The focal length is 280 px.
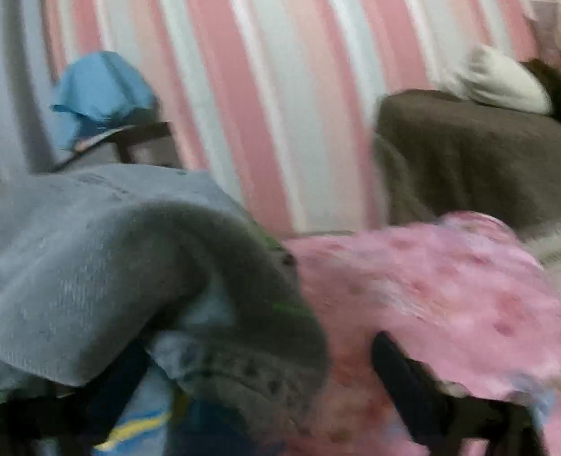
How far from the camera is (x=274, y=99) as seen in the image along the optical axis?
786 millimetres

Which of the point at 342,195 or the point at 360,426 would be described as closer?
the point at 360,426

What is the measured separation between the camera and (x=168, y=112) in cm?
85.3

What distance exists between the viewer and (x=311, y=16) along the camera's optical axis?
650 millimetres

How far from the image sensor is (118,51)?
0.761 m

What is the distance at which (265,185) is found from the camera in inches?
36.02

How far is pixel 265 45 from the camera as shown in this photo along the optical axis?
2.341 ft

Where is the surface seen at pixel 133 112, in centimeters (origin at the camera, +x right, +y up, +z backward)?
(-44.3, 36.9, -71.6)

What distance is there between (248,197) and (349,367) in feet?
2.619

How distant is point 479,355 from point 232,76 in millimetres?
894

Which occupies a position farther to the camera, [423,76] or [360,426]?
[423,76]

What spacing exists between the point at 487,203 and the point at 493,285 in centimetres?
17.5

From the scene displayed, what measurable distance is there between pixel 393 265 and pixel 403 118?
31.9 cm

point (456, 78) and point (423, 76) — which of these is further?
point (423, 76)

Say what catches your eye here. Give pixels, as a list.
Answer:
- jacket [101,262]

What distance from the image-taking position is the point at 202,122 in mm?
854

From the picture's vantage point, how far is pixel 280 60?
73.0 cm

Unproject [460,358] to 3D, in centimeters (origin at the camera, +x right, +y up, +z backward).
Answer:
(14.5, -9.7, -16.6)
